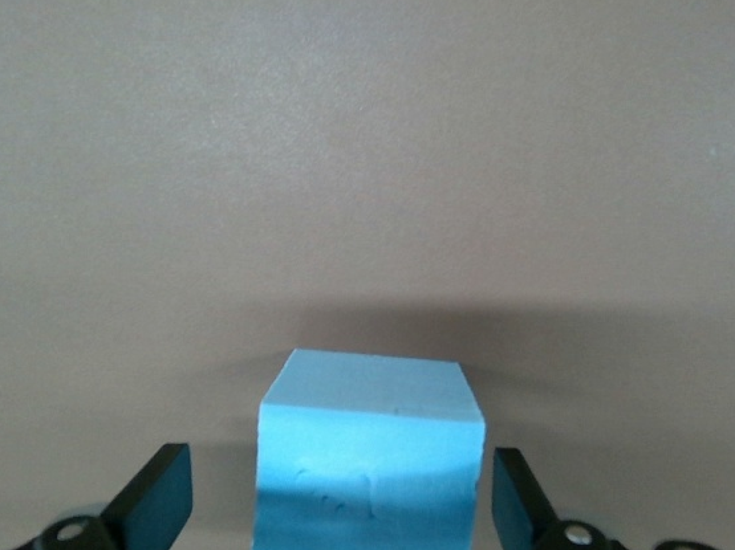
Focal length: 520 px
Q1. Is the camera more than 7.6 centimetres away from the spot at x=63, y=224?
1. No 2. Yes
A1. 2. Yes

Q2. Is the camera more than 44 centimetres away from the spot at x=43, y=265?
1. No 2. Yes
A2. 1. No

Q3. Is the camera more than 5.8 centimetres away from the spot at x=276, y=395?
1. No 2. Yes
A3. 2. Yes

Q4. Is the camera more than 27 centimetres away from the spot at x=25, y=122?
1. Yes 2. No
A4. 2. No

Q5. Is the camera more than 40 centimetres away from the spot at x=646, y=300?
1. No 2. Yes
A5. 1. No

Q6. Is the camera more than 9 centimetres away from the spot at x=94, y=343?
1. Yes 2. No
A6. 1. Yes

